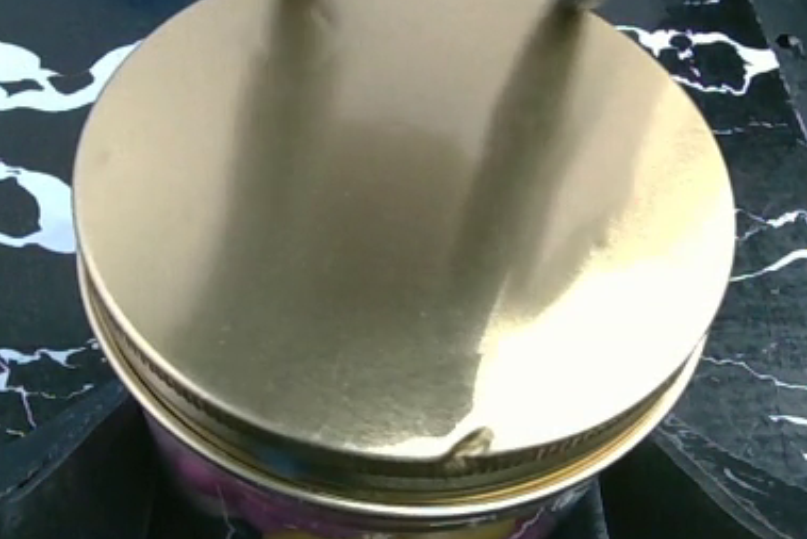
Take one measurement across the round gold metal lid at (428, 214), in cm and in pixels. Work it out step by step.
Real size ~ 7.7 cm
Endpoints: (75, 214), (733, 214)
Size in pixels = 733 - 75 = 658 px
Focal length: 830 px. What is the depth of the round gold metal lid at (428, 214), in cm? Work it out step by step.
Depth = focal length * real size / size in pixels = 830 * 7.7 / 658 = 9.7 cm
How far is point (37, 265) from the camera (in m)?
0.17
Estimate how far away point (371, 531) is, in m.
0.09
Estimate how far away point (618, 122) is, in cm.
10.7
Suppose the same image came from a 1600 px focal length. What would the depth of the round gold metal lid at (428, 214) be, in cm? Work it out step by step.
Depth = focal length * real size / size in pixels = 1600 * 7.7 / 658 = 18.7 cm
